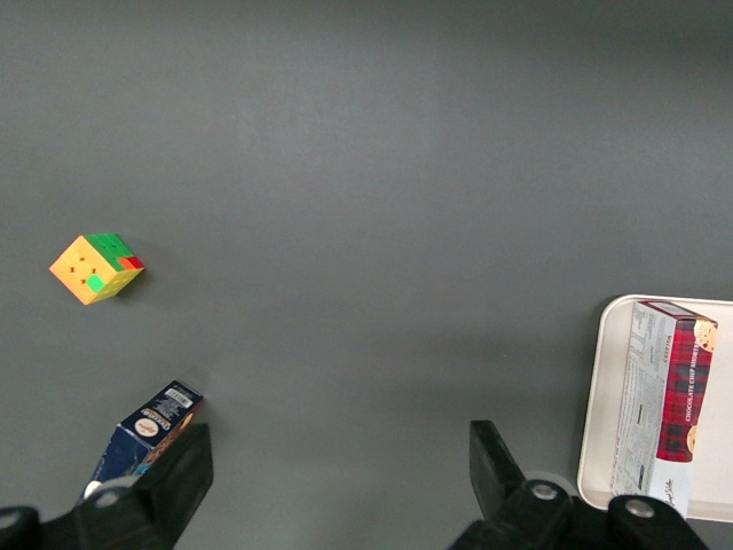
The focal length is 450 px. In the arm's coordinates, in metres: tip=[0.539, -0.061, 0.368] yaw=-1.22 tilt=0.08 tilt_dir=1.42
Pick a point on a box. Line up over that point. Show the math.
Box: pixel (141, 438)
Spot straight below the gripper: (381, 285)
Error right in the picture ≈ -0.244 m
Error up in the picture ≈ -0.144 m
Picture right, in the arm's axes = (cos(yaw), sin(yaw)) = (cos(-1.22), sin(-1.22)) = (0.344, -0.939)
Picture up, in the arm's axes = (-sin(yaw), cos(yaw)) = (0.939, 0.344)
Move = error right × picture right + error up × picture up = -0.244 × (0.344, -0.939) + (-0.144) × (0.939, 0.344) = (-0.219, 0.180) m
Target = tip + move = (0.539, -0.061) + (-0.219, 0.180) = (0.320, 0.119) m
Length of the move = √((-0.219)² + 0.180²) = 0.283 m
Lined up to begin with (within 0.02 m)? 0.283 ≥ 0.02, so no
